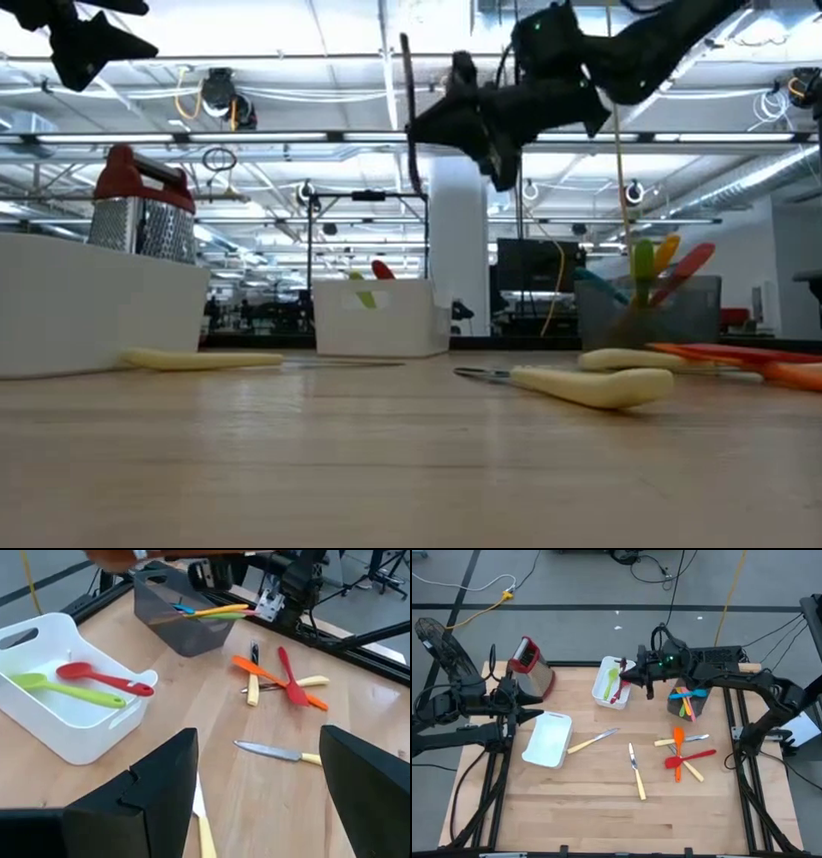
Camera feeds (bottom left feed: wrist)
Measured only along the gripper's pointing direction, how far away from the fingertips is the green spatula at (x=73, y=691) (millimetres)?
Still 262 millimetres.
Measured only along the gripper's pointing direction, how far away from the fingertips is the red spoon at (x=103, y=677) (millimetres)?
Still 302 millimetres.
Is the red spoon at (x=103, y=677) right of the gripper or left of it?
left
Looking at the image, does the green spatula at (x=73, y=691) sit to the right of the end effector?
no
